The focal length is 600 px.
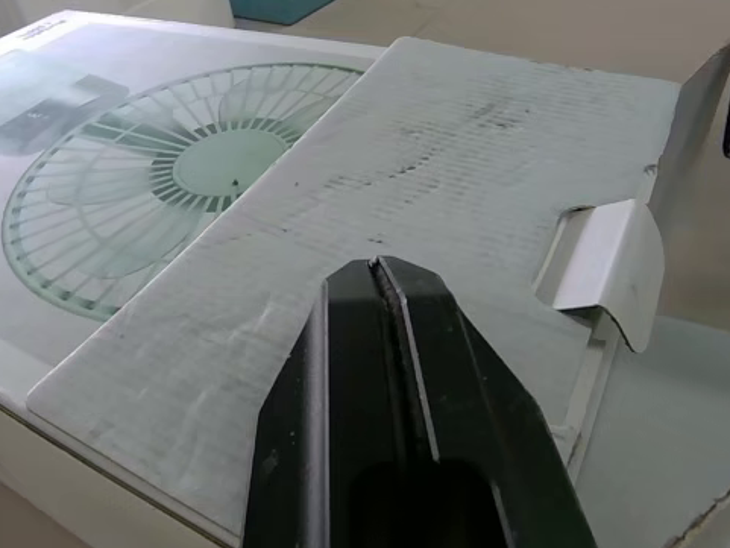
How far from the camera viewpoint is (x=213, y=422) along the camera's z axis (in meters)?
0.091

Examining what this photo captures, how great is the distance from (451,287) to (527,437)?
48 millimetres

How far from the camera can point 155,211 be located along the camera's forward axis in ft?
0.437

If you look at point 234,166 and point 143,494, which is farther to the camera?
point 234,166

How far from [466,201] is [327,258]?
0.033m

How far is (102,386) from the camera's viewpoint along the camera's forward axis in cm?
9.7

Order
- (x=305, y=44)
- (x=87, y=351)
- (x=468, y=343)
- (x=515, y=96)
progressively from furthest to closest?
(x=305, y=44)
(x=515, y=96)
(x=87, y=351)
(x=468, y=343)

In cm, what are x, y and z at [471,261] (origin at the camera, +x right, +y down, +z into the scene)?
(2.0, -0.2, 11.3)

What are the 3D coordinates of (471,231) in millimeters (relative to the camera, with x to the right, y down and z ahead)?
(21, -9, 119)

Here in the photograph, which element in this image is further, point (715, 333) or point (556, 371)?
point (715, 333)

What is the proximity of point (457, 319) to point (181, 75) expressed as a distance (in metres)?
0.144

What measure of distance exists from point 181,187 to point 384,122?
0.054 metres

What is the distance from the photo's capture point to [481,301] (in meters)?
0.106

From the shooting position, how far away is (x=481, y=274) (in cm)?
11.1

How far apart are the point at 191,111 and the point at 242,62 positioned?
0.033 meters

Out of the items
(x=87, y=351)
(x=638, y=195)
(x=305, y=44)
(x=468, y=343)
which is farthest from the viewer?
(x=305, y=44)

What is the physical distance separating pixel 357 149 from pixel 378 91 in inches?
1.18

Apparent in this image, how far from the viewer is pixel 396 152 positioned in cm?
14.2

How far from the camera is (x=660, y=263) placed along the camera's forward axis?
4.81 inches

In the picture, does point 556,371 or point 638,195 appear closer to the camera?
point 556,371

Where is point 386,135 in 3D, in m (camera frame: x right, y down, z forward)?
(0.005, -0.035, 0.148)

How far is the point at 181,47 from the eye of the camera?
0.203 m

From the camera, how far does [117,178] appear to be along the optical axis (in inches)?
5.69
